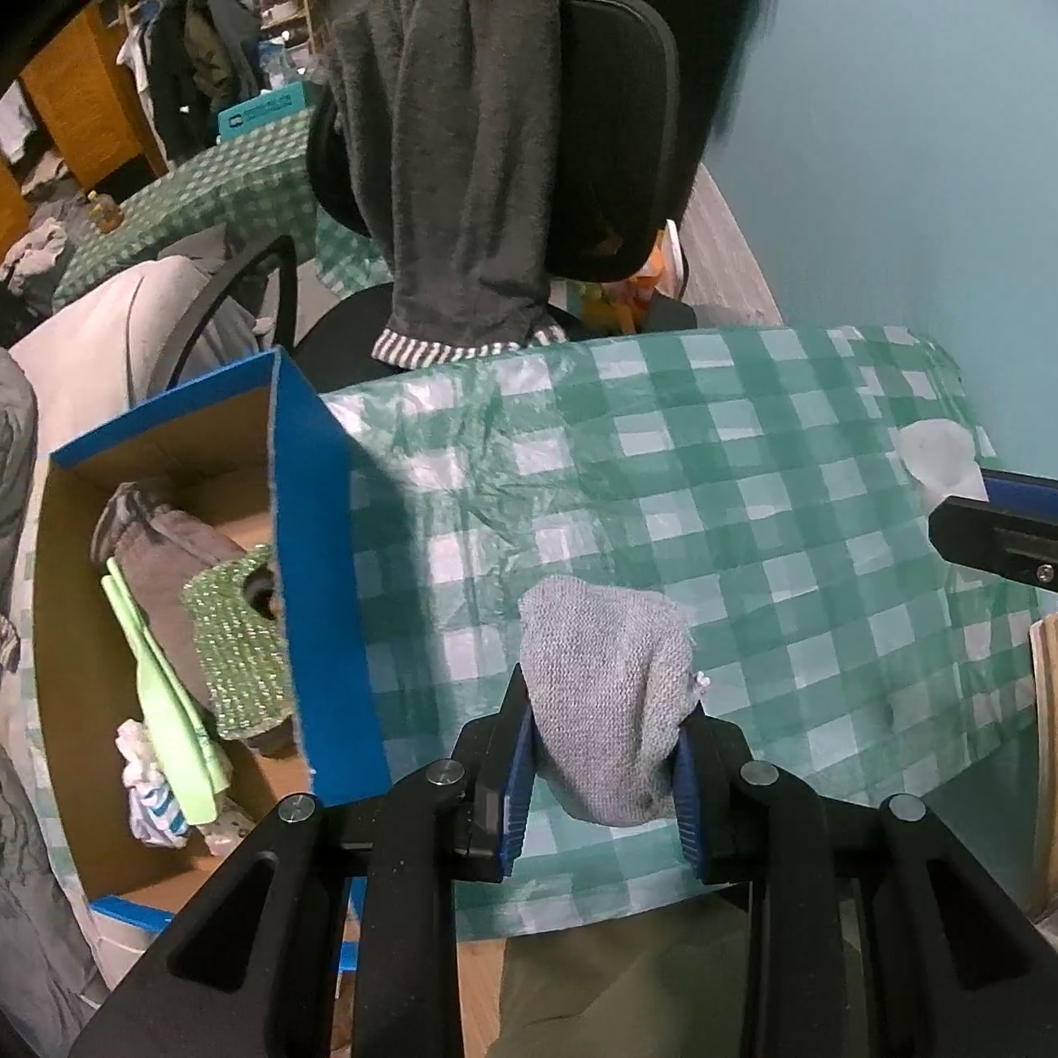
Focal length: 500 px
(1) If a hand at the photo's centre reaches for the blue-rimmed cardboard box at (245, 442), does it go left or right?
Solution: Left.
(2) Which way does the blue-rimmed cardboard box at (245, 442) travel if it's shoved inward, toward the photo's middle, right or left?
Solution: Right.
